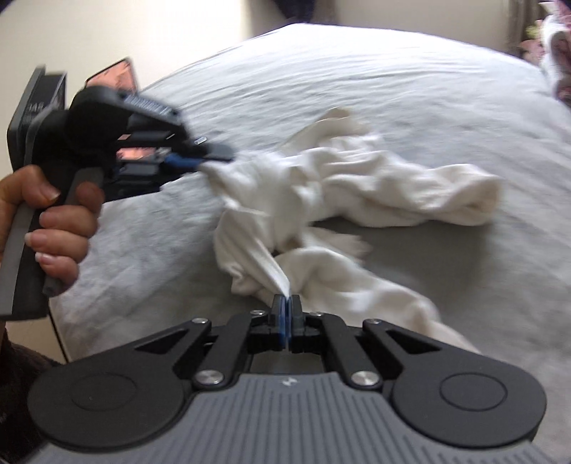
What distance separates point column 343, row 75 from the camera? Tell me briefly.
Close to 49.9 cm.

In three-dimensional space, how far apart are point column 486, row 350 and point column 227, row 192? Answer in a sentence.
I get 21.6 cm.

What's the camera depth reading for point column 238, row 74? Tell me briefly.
64.6 cm or so.

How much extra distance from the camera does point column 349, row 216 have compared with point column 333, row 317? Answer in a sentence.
Point column 349, row 216 is farther by 11.9 cm.

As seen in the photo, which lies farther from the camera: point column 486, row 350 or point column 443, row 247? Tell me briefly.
Probably point column 443, row 247.

